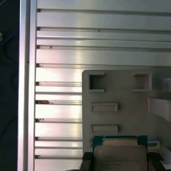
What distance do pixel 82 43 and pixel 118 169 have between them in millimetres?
307

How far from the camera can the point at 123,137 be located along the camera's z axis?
15.5cm

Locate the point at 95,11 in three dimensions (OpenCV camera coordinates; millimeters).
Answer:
(21, -161, 404)

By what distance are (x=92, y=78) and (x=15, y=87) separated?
39.41 inches

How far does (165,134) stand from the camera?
0.375 metres

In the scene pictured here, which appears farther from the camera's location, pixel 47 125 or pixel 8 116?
pixel 8 116

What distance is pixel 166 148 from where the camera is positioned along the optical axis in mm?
367

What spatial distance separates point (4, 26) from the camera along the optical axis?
1.295 metres

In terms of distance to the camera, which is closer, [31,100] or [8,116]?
[31,100]

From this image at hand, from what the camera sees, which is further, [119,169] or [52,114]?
[52,114]

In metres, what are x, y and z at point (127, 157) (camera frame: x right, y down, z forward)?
(0.034, 0.058, 0.143)

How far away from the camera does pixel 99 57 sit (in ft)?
1.310

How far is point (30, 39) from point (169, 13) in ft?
1.015

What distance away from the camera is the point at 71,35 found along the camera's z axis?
16.04 inches

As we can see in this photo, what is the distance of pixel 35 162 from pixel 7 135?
96.9 cm

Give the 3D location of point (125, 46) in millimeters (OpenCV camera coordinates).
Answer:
(89, -85, 395)

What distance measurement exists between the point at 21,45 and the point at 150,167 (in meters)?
0.371

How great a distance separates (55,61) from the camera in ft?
1.342

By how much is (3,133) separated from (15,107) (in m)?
0.193

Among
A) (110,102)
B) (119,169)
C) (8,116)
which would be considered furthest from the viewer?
(8,116)

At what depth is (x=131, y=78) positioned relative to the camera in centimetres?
38.4

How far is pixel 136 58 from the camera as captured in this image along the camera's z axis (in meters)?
0.391

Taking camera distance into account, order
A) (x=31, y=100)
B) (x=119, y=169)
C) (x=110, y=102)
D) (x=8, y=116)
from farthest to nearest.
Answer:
(x=8, y=116)
(x=31, y=100)
(x=110, y=102)
(x=119, y=169)
